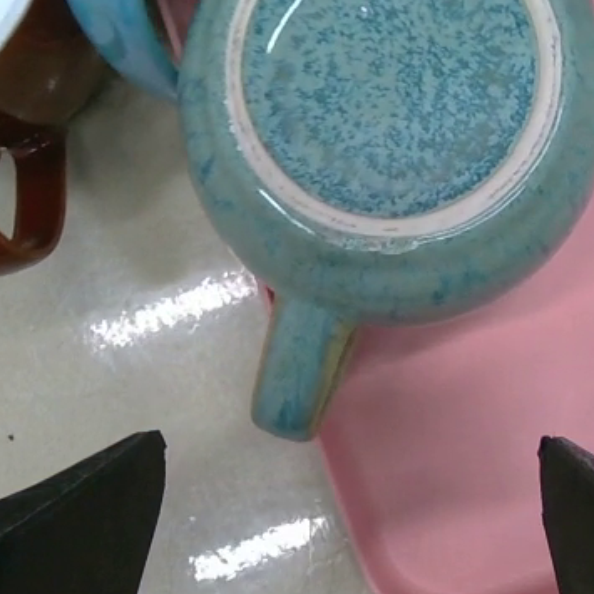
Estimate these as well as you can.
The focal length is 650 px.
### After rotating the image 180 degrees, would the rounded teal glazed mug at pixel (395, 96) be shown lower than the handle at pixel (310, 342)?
Yes.

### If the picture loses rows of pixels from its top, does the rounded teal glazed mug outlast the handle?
No.

